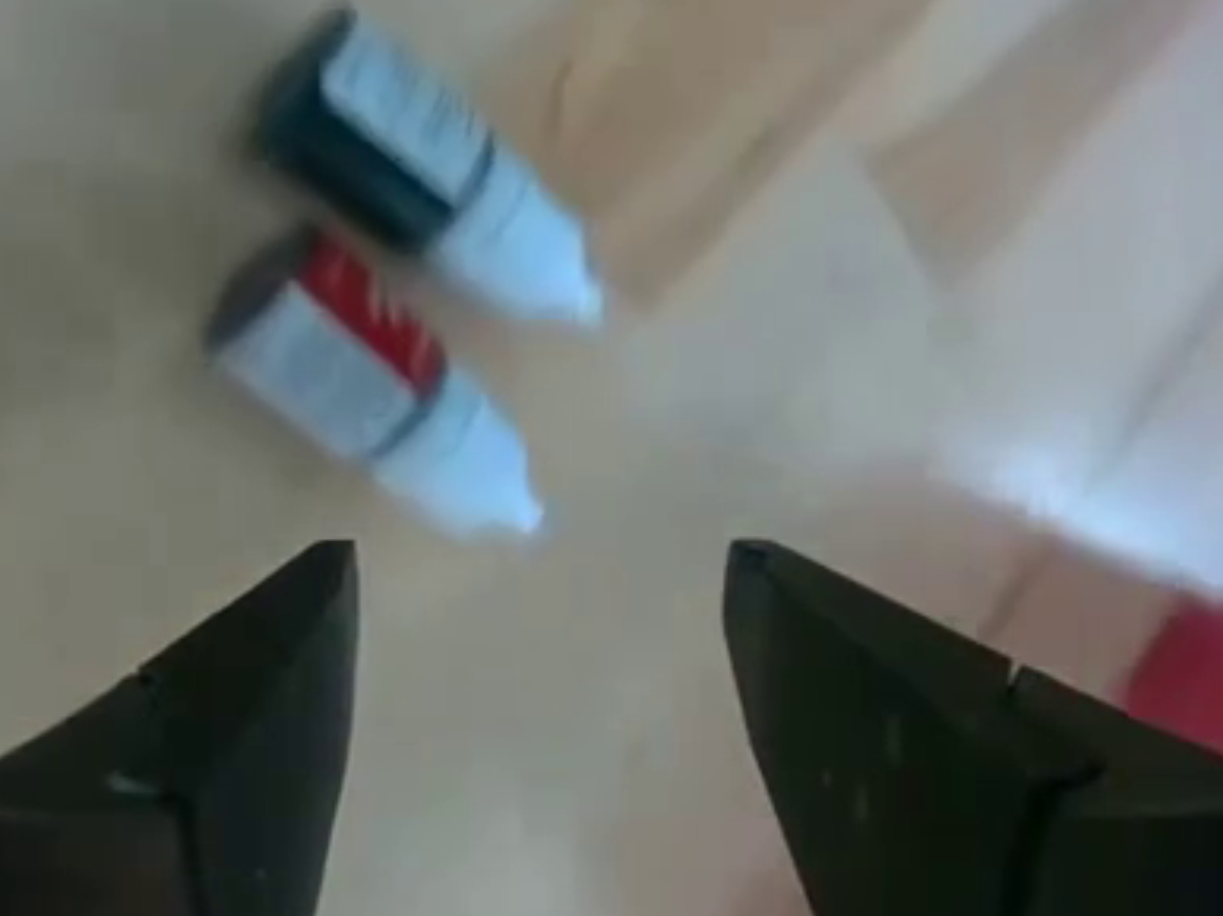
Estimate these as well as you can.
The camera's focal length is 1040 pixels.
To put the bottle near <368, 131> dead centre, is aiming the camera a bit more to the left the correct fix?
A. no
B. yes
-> B
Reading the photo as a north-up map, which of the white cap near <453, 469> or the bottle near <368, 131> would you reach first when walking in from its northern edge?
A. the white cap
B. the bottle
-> B
